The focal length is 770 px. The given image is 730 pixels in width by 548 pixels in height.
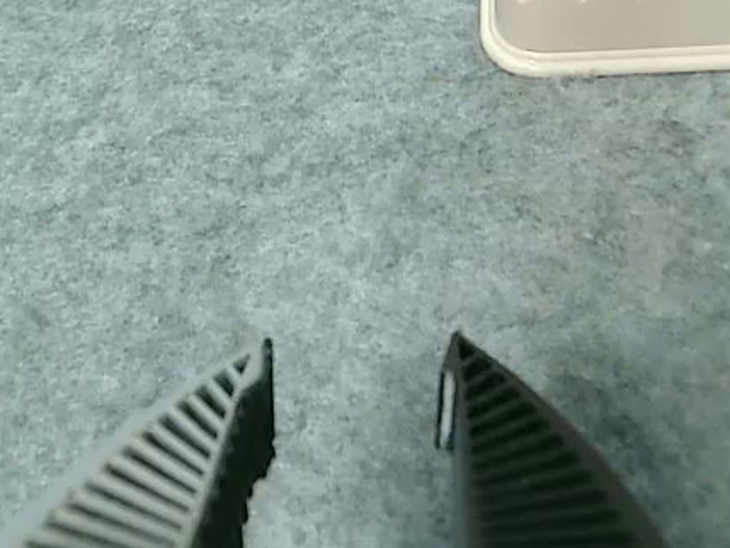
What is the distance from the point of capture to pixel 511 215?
19.6 cm

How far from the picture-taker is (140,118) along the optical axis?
213mm

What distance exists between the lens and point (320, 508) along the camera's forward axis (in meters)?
0.175

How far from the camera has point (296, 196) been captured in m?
0.203

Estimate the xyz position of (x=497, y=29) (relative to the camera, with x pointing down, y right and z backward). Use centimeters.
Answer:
(-6.8, 3.7, -21.6)

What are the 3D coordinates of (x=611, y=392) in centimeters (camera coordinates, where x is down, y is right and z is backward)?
(2.6, 5.4, -17.7)

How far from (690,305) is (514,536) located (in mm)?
103

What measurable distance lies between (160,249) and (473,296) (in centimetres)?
8.1

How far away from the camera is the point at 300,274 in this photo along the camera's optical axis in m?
0.195

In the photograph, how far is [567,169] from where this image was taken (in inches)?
7.77

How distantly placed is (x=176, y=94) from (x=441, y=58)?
0.077 m

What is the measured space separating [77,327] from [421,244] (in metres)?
0.088

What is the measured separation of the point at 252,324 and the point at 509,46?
10.5cm

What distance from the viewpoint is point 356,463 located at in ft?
0.583

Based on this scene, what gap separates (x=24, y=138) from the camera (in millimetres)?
213

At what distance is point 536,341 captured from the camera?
183 millimetres

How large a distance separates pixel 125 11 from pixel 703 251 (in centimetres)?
17.8

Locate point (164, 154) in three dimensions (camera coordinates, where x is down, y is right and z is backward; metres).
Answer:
(-0.033, -0.055, -0.207)
